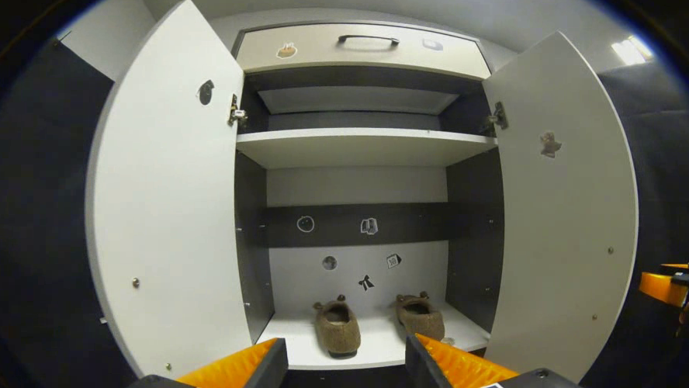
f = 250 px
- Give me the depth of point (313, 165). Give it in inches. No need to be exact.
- 25 inches
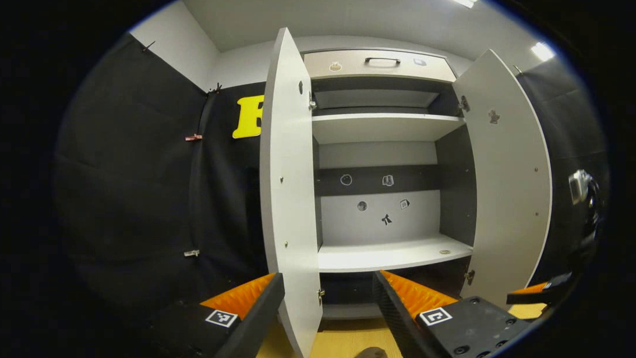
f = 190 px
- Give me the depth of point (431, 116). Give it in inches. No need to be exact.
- 18 inches
